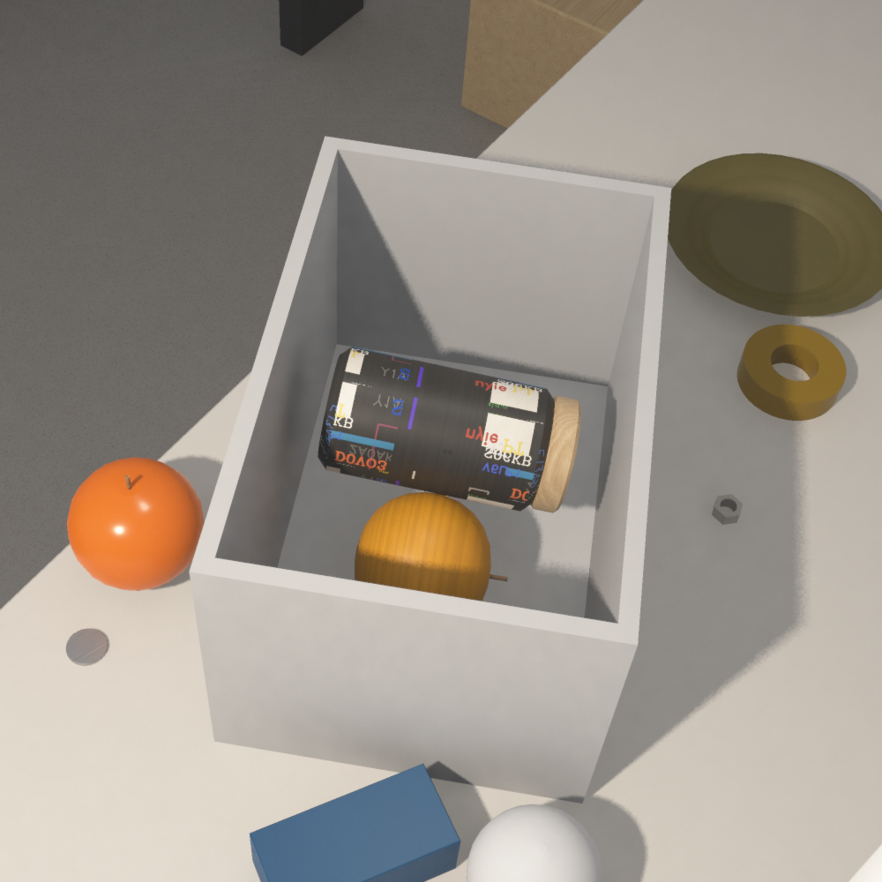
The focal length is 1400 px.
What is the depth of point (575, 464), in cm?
88.0
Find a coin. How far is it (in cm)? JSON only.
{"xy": [86, 646], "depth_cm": 78.2}
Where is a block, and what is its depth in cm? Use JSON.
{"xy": [363, 836], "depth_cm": 68.8}
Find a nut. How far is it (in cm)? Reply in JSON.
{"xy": [729, 504], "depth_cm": 86.8}
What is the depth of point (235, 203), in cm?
219.3
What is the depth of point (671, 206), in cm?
101.0
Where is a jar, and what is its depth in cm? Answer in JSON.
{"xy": [449, 431], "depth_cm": 74.3}
